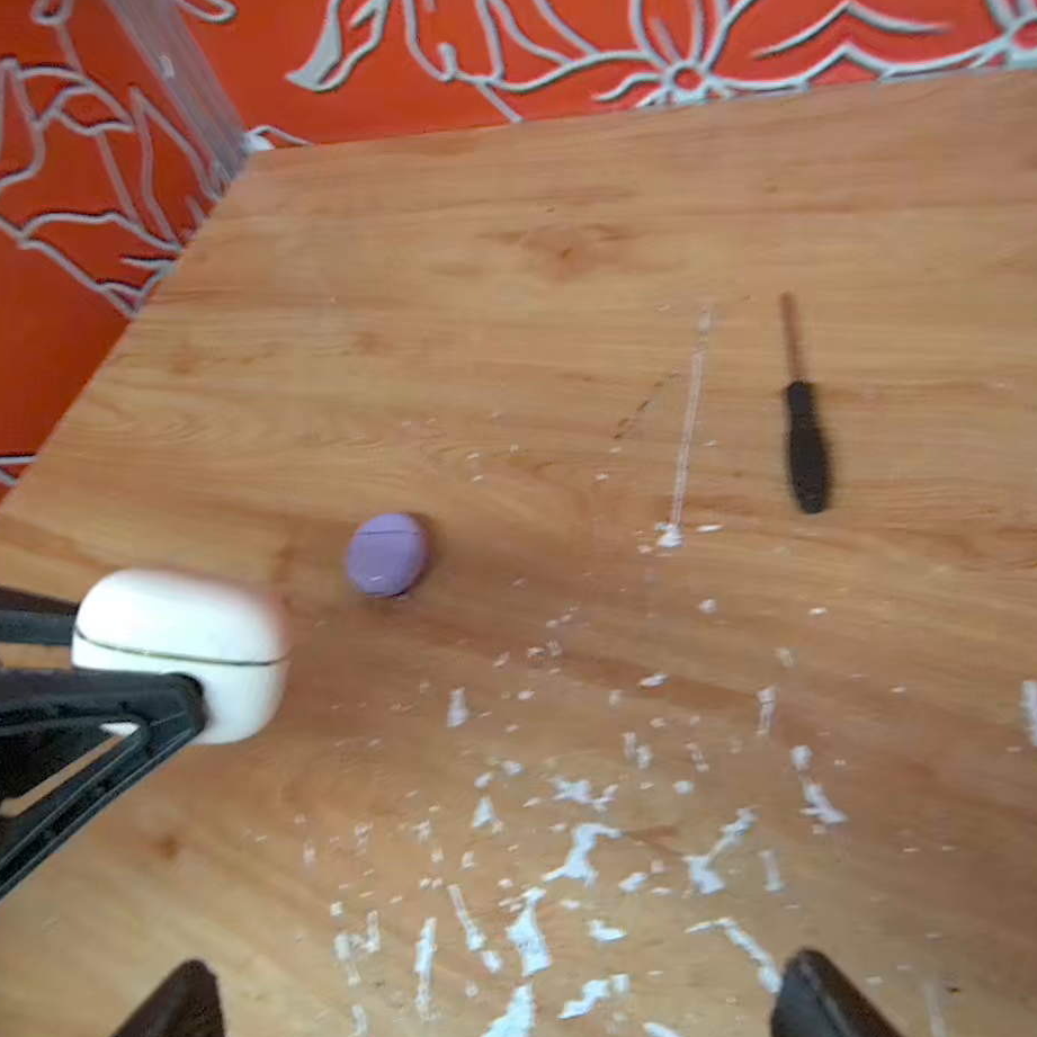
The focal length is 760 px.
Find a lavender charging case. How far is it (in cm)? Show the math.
Position in the image: (385, 553)
Endpoints: (346, 555), (430, 555)
Span in the image = 430 - 346 = 84 px
True span ≈ 5.1 cm
Distance from the camera = focal length × true span / span in the image = 760 × 5.1 / 84 = 46.1 cm
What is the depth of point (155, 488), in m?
0.581
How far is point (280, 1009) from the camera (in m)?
0.347
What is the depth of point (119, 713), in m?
0.190
